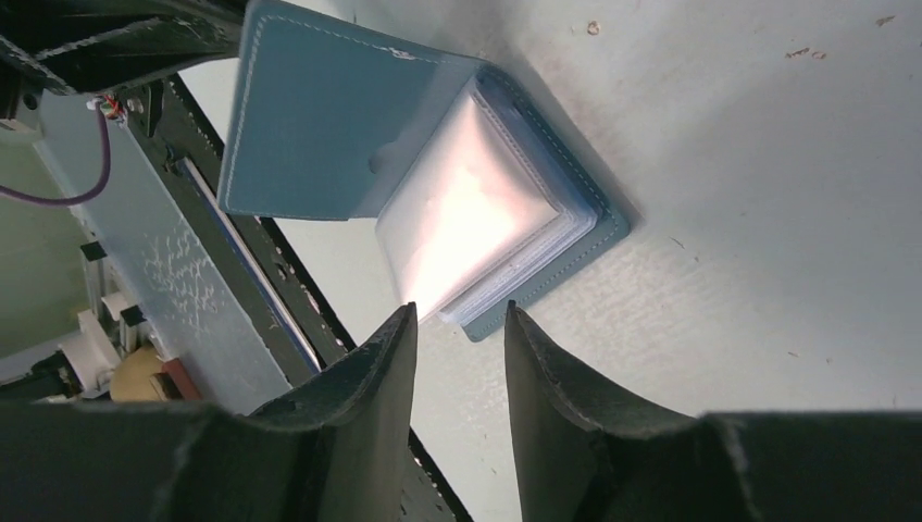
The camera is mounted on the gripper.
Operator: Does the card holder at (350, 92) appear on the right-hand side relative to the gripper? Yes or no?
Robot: No
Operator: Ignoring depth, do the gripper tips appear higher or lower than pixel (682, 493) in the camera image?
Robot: Higher
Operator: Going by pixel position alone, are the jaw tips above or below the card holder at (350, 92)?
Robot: Below
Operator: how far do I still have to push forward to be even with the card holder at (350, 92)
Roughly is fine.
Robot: 0.06 m
